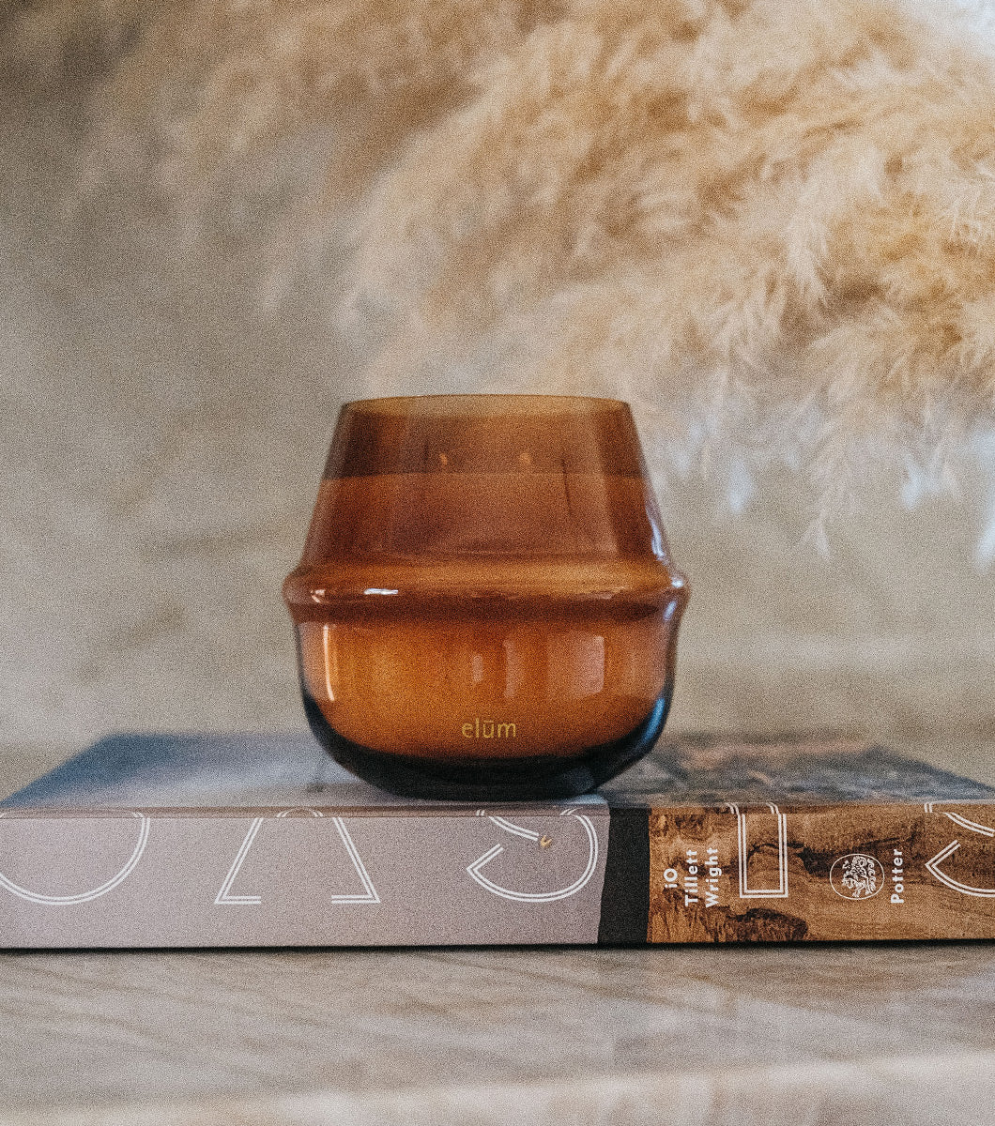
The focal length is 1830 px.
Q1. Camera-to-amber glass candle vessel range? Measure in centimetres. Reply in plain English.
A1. About 41.2cm.

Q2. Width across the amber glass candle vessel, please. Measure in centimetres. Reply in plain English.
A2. Best guess: 9.2cm.

